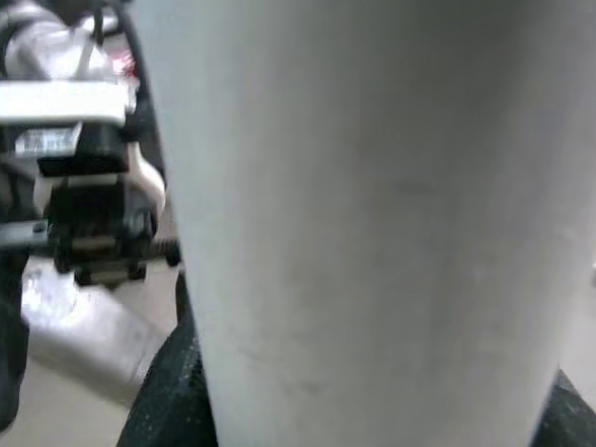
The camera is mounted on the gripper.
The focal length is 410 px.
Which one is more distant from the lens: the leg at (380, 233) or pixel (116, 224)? pixel (116, 224)
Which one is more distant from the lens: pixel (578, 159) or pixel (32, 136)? pixel (32, 136)
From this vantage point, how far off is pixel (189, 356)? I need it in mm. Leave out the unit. 67
